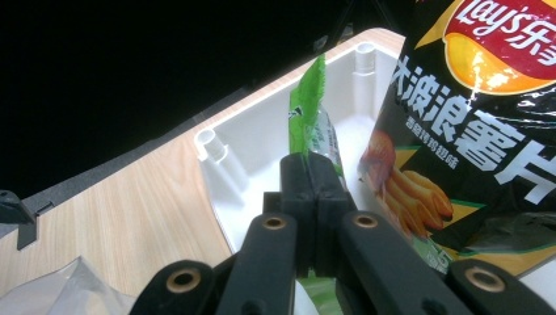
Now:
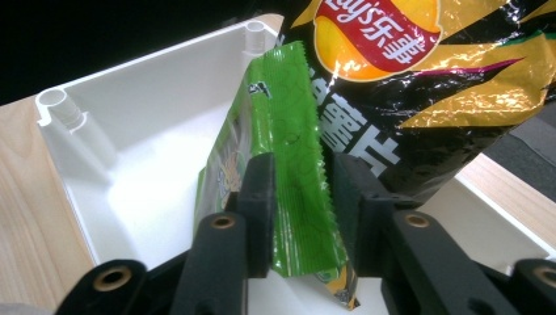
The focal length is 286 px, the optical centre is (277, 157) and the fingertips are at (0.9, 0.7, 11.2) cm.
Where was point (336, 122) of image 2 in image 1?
[482, 140]
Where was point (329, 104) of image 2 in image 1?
[472, 121]
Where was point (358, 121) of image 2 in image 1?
[512, 137]
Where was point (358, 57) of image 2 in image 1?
[505, 68]
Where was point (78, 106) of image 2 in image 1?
[221, 141]
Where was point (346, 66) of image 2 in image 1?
[490, 79]
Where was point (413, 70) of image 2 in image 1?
out of view
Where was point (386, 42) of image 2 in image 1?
[541, 48]
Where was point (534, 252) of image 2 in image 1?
out of view
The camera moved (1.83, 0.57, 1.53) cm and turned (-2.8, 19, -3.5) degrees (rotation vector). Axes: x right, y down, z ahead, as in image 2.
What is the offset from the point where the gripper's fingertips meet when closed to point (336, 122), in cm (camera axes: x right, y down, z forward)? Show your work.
In image 1: (482, 140)
Lens distortion: small
With the camera's turn undone = (482, 140) rotated by (2.8, -19, 3.5) degrees = (364, 138)
Disparity in x = 364 - 336 = 28 px
Pixels from centre = 364 - 277 = 87 px
Depth = (focal length * move right - pixels from centre * move ahead) / disparity = (286 * 1.83 - 87 * 1.53) / 28 = (523.38 - 133.11) / 28 = 390.27 / 28 = 13.9 cm
Right of the camera = (x - centre x) * depth / focal length = (336 - 277) * 13.9 / 286 = 2.9 cm
Down from the camera = (y - centre y) * depth / focal length = (122 - 157) * 13.9 / 286 = -1.7 cm
From the fingertips = (right, down, depth) - fingertips = (2.9, -1.7, 13.9) - (0.9, 0.7, 11.2) = (2.0, -2.4, 2.7) cm
Between the fingers? no
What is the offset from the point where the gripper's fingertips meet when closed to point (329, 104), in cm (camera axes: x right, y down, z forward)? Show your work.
In image 1: (472, 121)
Lens distortion: small
With the camera's turn undone = (472, 121) rotated by (2.8, -19, 3.5) degrees = (358, 121)
Disparity in x = 358 - 329 = 29 px
Pixels from centre = 358 - 277 = 81 px
Depth = (focal length * move right - pixels from centre * move ahead) / disparity = (286 * 1.83 - 81 * 1.53) / 29 = (523.38 - 123.93) / 29 = 399.45 / 29 = 13.8 cm
Right of the camera = (x - centre x) * depth / focal length = (329 - 277) * 13.8 / 286 = 2.5 cm
Down from the camera = (y - centre y) * depth / focal length = (104 - 157) * 13.8 / 286 = -2.6 cm
From the fingertips = (right, down, depth) - fingertips = (2.5, -2.6, 13.8) - (0.9, 0.7, 11.2) = (1.6, -3.3, 2.6) cm
Between the fingers? no
